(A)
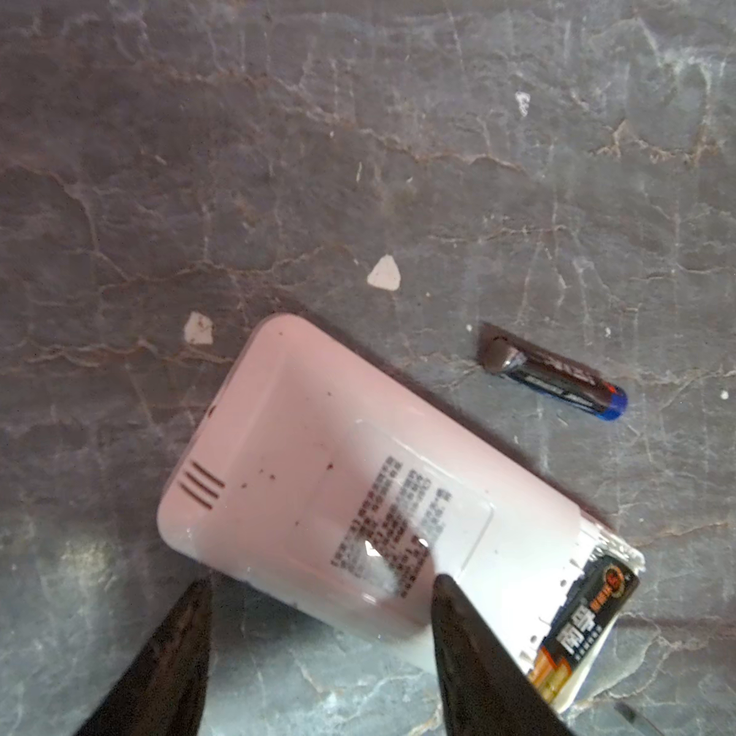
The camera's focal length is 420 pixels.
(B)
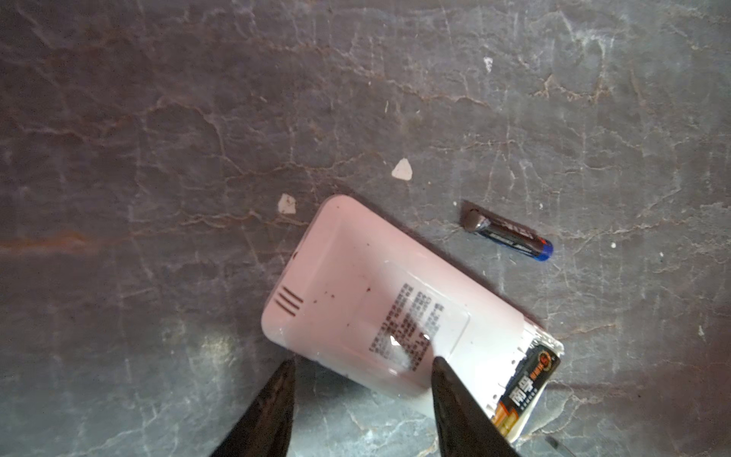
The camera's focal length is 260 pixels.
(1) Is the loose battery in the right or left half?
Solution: right
